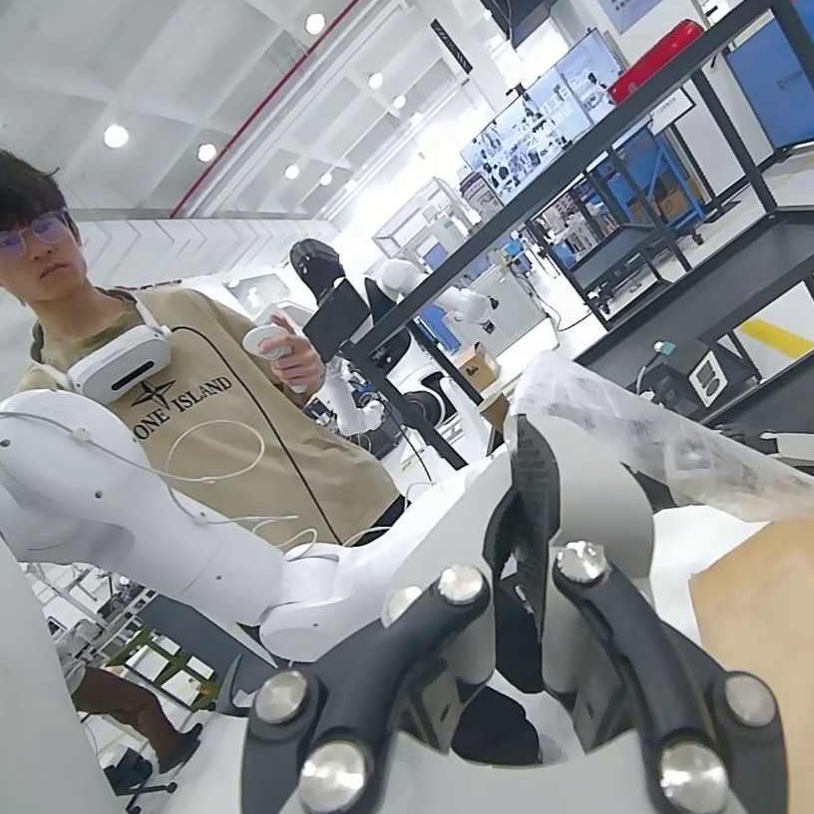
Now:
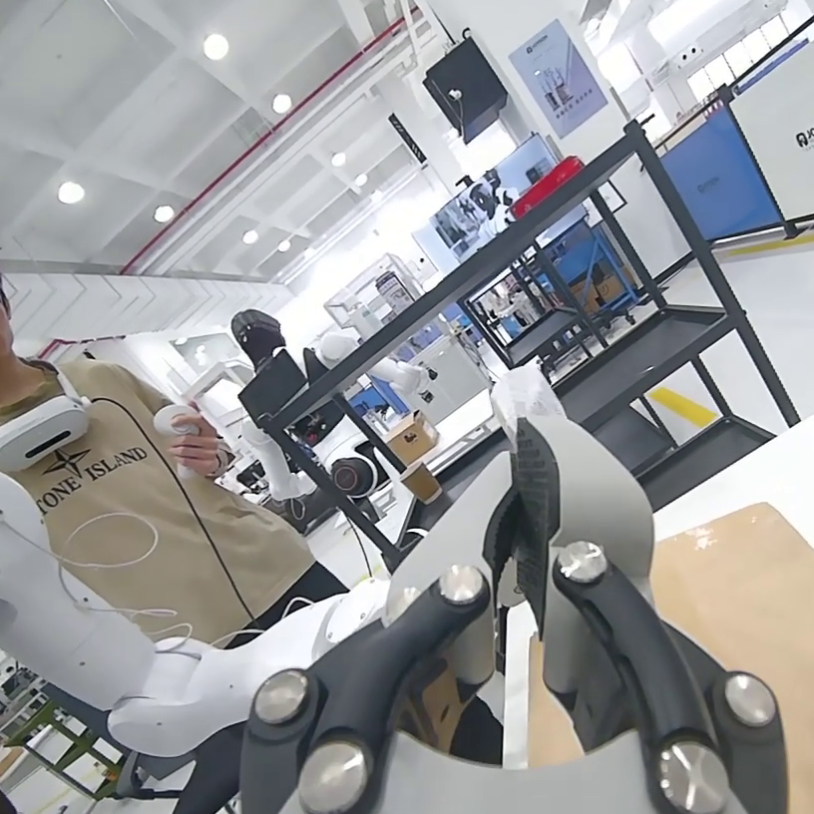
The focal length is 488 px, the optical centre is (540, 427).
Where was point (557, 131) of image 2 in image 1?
[616, 25]
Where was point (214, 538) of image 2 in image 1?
[303, 469]
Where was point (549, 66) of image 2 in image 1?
out of view
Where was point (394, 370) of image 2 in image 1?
[458, 298]
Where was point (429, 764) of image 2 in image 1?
on the gripper
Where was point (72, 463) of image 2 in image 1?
[158, 394]
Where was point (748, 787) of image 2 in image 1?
on the gripper
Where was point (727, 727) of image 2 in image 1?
on the gripper
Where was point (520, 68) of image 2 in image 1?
out of view
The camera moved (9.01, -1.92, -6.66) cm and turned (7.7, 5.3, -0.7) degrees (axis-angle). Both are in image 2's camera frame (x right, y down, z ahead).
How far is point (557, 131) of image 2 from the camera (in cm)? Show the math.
Match in image 1: (616, 25)
Lens distortion: too large to triangulate
Estimated depth ≈ 339.1 cm
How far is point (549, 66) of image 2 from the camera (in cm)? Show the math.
Match in image 1: out of view, so can't triangulate
Estimated depth ≈ 328.5 cm
